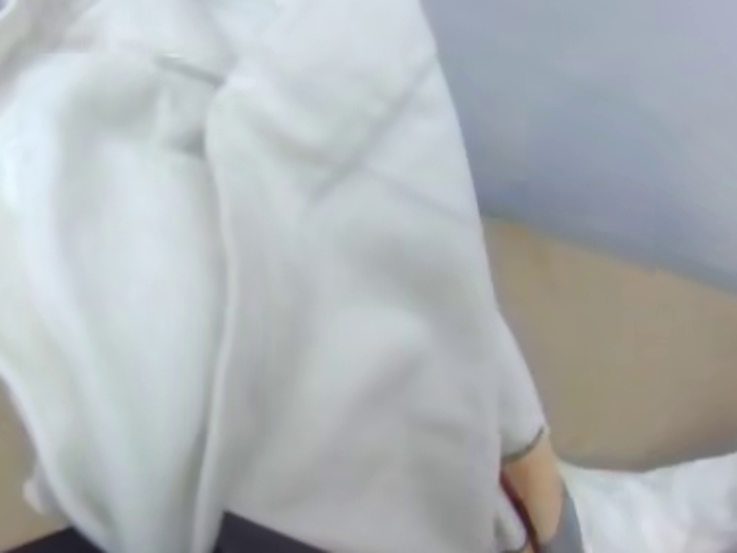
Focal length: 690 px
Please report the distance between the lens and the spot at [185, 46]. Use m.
0.137 metres
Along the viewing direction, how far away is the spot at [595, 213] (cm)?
48.8 centimetres
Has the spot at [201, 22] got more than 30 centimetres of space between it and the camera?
nope
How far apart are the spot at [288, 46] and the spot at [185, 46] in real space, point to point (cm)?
2.4 centimetres
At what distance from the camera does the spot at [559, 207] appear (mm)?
472 millimetres
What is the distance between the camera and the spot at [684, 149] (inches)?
17.4 inches
